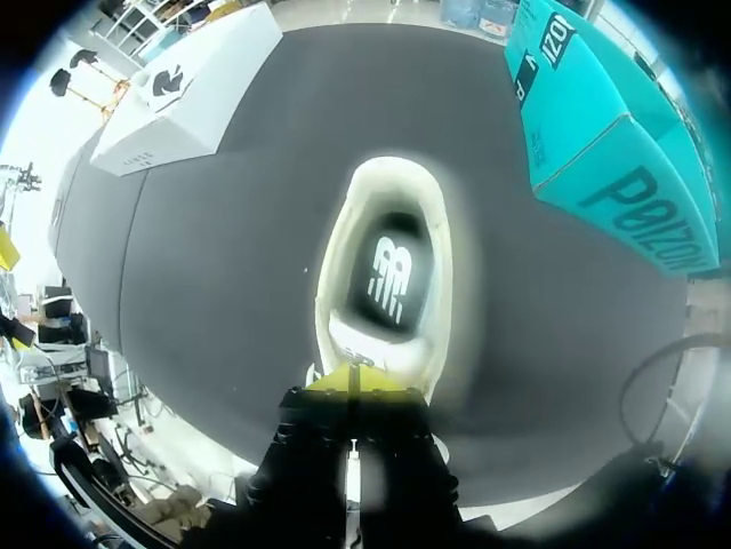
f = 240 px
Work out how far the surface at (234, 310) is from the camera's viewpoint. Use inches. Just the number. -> 9.3
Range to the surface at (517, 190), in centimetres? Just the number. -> 19.8
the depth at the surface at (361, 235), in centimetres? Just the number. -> 15.0
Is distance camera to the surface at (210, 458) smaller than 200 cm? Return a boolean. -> True
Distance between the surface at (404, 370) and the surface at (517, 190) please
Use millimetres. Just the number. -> 218
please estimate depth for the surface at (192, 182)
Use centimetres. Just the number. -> 26.0
